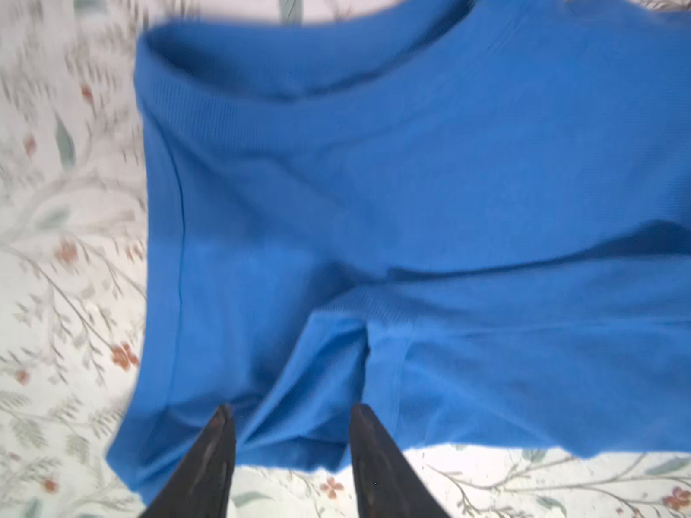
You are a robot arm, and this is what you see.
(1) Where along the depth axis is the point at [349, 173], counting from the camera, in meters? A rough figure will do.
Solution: 0.17 m
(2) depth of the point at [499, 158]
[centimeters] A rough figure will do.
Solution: 17 cm
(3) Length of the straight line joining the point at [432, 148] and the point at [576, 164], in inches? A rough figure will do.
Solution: 3 in
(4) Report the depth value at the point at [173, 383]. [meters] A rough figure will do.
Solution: 0.18 m
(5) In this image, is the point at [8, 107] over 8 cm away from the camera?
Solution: Yes
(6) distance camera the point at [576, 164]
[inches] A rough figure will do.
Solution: 7 in
